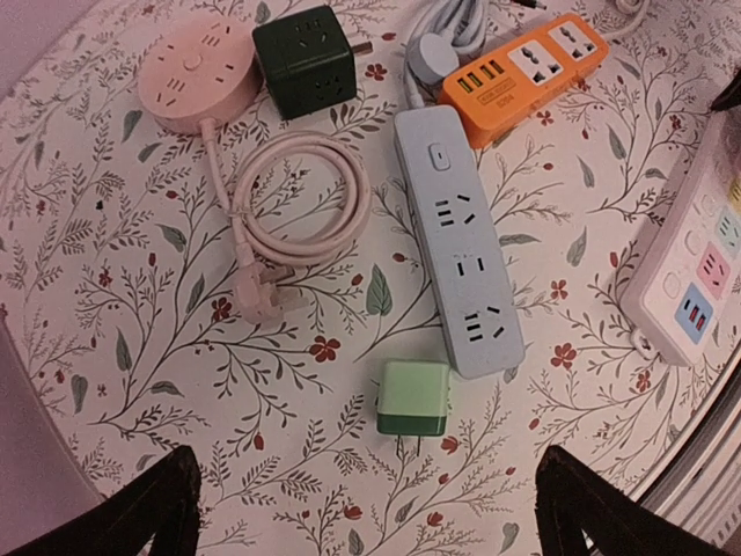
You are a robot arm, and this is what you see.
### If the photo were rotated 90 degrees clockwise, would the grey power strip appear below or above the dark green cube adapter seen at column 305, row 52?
below

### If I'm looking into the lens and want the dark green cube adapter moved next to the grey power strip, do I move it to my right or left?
left

